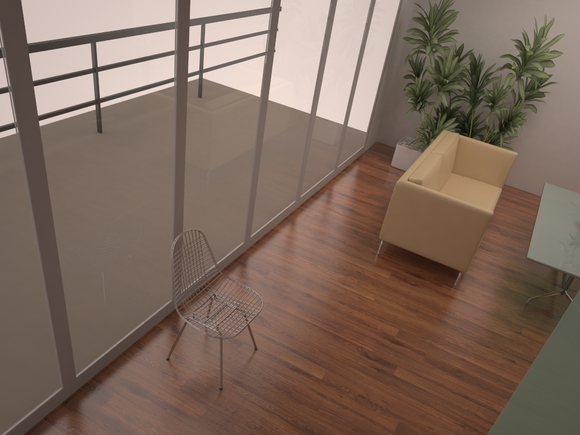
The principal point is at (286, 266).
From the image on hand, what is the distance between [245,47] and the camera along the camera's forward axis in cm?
330

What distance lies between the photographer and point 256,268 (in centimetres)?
444

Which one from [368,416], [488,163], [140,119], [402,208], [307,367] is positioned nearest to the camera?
[140,119]

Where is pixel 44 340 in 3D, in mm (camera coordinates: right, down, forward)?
(-1302, 402, 2691)

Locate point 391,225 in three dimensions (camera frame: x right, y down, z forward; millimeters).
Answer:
(986, -380, 4707)

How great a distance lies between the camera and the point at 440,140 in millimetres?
5487

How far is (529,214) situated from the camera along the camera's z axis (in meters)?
6.16

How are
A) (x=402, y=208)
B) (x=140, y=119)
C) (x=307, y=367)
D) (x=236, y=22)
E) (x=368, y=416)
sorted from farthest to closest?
(x=402, y=208) > (x=307, y=367) > (x=368, y=416) > (x=236, y=22) > (x=140, y=119)

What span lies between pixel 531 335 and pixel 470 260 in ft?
2.66

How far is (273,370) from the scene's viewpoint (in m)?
3.51

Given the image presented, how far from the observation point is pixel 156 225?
320cm

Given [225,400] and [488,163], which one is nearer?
[225,400]

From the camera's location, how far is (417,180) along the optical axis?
4481 millimetres

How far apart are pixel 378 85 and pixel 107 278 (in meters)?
4.64

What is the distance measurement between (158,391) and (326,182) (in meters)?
3.53

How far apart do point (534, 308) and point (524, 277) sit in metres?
0.50

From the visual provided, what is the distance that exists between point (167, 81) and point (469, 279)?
11.1 feet

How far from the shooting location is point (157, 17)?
2.50 meters

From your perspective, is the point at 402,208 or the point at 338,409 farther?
the point at 402,208

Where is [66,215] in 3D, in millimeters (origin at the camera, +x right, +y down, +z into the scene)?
(-1088, -250, 2475)

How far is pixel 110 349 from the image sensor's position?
3283mm

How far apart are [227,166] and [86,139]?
1.41 metres

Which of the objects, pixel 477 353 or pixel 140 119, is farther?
pixel 477 353
